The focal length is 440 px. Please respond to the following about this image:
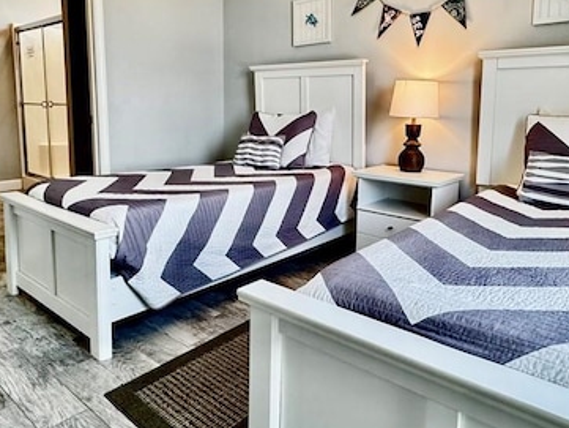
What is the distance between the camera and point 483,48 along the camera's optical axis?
8.33 ft

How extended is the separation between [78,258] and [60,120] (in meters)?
3.24

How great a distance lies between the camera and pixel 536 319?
0.94m

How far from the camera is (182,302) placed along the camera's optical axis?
7.95 ft

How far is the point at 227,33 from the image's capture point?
12.6 feet

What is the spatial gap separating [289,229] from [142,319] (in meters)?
0.89

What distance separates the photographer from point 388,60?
9.65 feet

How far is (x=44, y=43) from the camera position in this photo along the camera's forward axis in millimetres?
4449

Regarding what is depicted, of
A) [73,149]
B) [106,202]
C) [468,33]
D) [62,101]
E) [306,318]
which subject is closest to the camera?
[306,318]

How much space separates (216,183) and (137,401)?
1.17 meters

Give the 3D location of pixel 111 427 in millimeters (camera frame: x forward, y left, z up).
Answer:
(1528, 558, -671)

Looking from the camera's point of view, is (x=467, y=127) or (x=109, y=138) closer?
(x=467, y=127)

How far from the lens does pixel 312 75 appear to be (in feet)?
10.5

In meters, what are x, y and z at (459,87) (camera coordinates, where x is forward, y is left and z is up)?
(2.68, -1.09, 0.79)

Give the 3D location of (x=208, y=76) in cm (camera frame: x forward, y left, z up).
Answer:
(385, 68, 124)

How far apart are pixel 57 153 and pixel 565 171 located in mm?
4593

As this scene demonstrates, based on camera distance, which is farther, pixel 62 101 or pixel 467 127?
pixel 62 101

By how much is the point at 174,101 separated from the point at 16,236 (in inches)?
68.1

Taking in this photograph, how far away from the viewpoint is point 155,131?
357 cm

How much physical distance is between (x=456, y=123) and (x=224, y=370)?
6.53 ft

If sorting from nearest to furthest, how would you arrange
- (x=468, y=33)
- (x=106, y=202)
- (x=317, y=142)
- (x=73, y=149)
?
1. (x=106, y=202)
2. (x=468, y=33)
3. (x=317, y=142)
4. (x=73, y=149)

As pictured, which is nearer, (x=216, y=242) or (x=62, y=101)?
(x=216, y=242)

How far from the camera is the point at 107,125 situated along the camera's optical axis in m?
3.25
